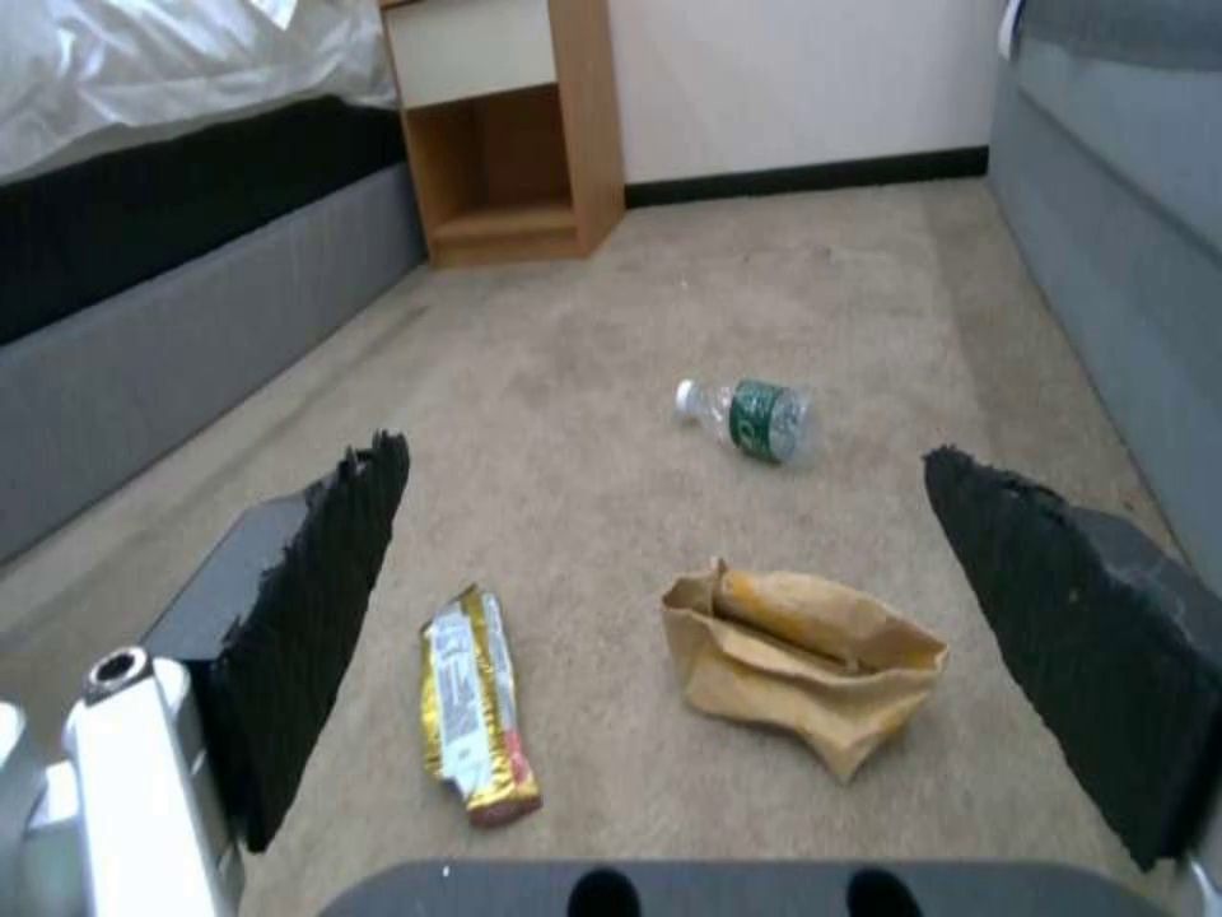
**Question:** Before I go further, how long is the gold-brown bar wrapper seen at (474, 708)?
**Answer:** About 0.164 metres

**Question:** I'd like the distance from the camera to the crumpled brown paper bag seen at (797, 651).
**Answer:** About 0.440 metres

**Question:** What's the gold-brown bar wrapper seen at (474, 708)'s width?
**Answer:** About 0.072 metres

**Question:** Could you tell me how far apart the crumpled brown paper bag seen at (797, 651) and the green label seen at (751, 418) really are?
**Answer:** About 0.268 metres

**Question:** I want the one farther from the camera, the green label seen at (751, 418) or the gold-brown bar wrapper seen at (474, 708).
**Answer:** The green label

